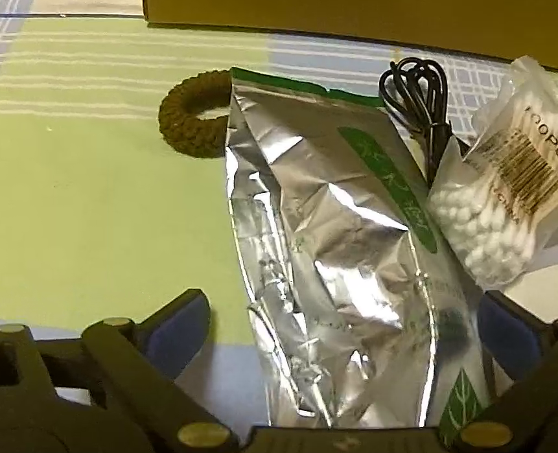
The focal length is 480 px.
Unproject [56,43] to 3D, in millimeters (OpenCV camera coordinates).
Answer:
(-120, -91, 219)

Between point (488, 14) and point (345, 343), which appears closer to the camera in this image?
point (345, 343)

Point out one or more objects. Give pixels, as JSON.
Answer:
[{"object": "brown braided ring", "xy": [190, 122]}, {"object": "silver foil pouch", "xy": [339, 242]}, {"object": "black cable", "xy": [417, 99]}]

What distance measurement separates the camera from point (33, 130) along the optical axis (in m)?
0.20

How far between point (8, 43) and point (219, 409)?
0.21m

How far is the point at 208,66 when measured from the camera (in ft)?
0.73

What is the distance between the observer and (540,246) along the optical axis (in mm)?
159

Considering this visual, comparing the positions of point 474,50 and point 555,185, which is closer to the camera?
point 555,185

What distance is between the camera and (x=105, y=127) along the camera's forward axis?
201 millimetres

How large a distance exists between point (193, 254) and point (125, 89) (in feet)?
0.29

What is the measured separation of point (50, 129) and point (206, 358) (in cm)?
12.2

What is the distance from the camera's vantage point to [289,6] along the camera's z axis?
22.2 cm

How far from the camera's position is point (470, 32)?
0.23 metres

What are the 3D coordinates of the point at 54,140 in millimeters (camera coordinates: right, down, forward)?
(-101, -35, 195)

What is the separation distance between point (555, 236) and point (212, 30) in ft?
0.63

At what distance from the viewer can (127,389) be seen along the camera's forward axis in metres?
0.07

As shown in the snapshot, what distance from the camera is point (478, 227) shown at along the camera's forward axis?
15.6cm

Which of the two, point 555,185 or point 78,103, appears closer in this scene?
point 555,185
